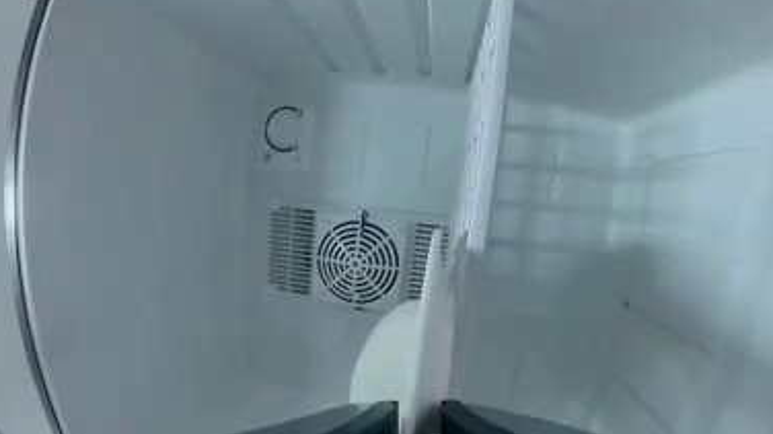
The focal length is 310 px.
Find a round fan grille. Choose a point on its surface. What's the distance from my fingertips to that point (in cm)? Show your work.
Where the fingertips would meet: pixel (395, 400), depth ~ 10.7 cm
Round fan grille: pixel (358, 254), depth ~ 29.0 cm
Ahead = object depth - fingertip depth = 29.0 - 10.7 = 18.3 cm
Right of the fingertips ~ -4.6 cm
Down from the fingertips ~ -5.3 cm
Total distance = sqrt(ahead**2 + right**2 + down**2) = sqrt(18.3**2 + (-4.6)**2 + (-5.3)**2) = 19.6 cm
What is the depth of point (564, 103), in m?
0.25
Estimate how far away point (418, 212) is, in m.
0.29
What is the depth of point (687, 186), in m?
0.18
